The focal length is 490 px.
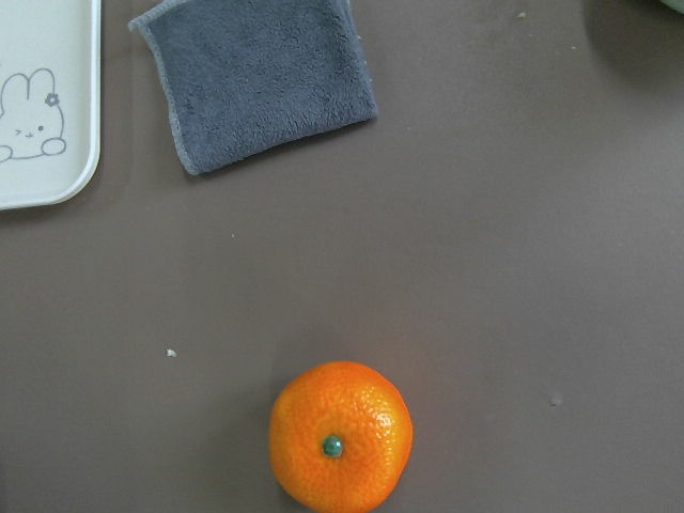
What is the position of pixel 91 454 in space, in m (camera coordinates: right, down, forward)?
(-0.154, 0.122, 0.301)

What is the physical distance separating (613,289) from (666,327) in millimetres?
32

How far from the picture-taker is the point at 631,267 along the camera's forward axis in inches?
10.43

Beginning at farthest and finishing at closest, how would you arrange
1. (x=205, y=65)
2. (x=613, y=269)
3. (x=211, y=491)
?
1. (x=205, y=65)
2. (x=211, y=491)
3. (x=613, y=269)

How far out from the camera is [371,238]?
0.290 meters

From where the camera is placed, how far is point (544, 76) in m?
0.285

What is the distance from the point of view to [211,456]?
289 mm

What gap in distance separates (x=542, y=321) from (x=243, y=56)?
23.7 centimetres

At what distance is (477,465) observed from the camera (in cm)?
26.5

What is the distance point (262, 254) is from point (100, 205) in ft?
0.378

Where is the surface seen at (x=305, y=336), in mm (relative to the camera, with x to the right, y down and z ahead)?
(-22, 48, 289)

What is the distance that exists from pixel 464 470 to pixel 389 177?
16.8 centimetres

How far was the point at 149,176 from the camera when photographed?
318 millimetres

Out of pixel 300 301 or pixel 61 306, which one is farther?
pixel 61 306

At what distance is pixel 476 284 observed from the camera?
277mm

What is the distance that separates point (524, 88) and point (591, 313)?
0.436 ft

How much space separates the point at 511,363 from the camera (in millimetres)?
269

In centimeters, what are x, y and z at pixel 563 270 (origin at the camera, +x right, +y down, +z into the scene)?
(12.1, 0.9, 27.0)

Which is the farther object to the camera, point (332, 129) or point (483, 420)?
point (332, 129)

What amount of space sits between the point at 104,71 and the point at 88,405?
0.220 metres

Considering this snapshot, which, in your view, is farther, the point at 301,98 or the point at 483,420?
the point at 301,98

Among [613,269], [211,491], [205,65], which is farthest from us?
[205,65]

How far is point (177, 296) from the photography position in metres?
0.305
